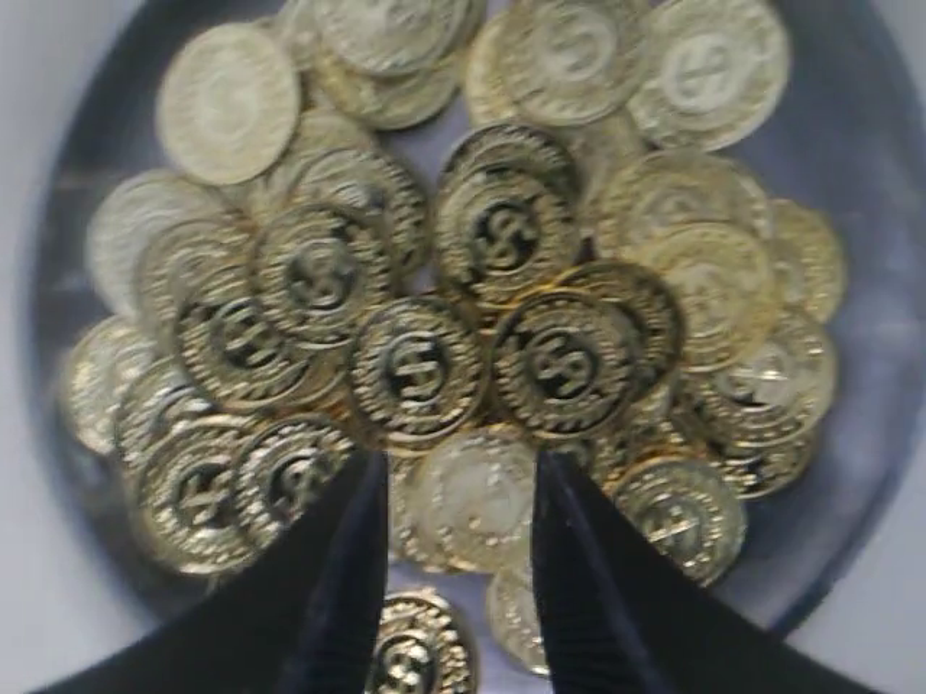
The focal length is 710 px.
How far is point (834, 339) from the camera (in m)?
0.159
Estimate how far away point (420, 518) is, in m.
0.167
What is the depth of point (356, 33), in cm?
15.8
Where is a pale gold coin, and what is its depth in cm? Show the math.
Pixel: (229, 94)
Endpoints: (193, 175), (265, 32)
Apparent span = √((265 - 193)² + (175 - 32)²) = 160 px
Real span ≈ 3.6 cm
Depth = focal length · real span / apparent span = 710 · 3.6 / 160 = 16.0 cm
